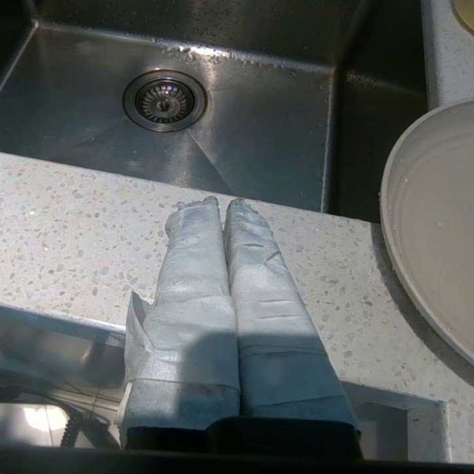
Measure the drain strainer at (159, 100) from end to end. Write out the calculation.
True size ~ 11.4 cm
Edges: (123, 100), (205, 100)
Apparent size = 205 - 123 = 82 px
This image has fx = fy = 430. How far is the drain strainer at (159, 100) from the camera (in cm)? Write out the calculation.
Depth = focal length * true size / apparent size = 430 * 11.4 / 82 = 59.8 cm
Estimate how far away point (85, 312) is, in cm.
23.6
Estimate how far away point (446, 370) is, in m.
0.22
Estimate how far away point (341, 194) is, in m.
0.47
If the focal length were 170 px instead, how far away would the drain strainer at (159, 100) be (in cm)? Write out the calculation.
Depth = focal length * true size / apparent size = 170 * 11.4 / 82 = 23.6 cm
